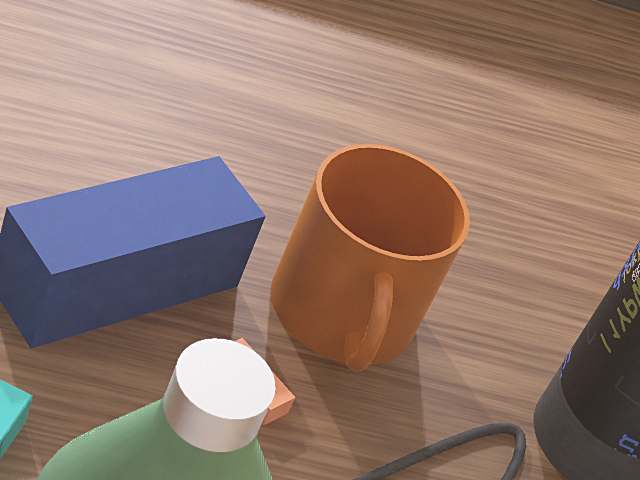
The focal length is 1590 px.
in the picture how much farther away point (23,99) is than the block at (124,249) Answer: Roughly 148 millimetres.
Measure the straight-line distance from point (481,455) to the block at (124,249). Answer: Roughly 235 millimetres.
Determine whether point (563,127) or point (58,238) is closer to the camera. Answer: Point (58,238).
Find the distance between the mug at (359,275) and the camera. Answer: Roughly 872 millimetres.
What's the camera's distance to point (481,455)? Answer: Roughly 902 millimetres.
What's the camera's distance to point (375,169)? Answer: Roughly 932 millimetres.
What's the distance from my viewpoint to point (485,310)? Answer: Roughly 987 millimetres.
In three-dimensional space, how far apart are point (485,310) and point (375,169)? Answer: Roughly 123 millimetres.
